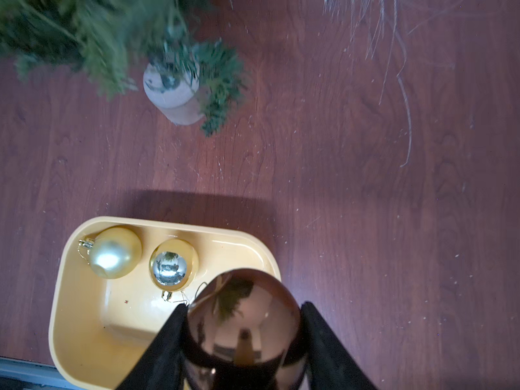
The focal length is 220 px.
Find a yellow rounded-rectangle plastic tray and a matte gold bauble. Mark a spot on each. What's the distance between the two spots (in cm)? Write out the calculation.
Yellow rounded-rectangle plastic tray: at (60, 303), depth ≈ 24.7 cm
Matte gold bauble: at (114, 253), depth ≈ 25.0 cm
Difference across the image ≈ 7.9 cm
Depth difference = 25.0 − 24.7 = 0.3 cm
Distance = √(difference across the image² + depth difference²) = √(7.9² + 0.3²) = 7.9 cm
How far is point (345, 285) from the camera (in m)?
0.274
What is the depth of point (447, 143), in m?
0.278
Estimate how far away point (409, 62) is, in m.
0.295
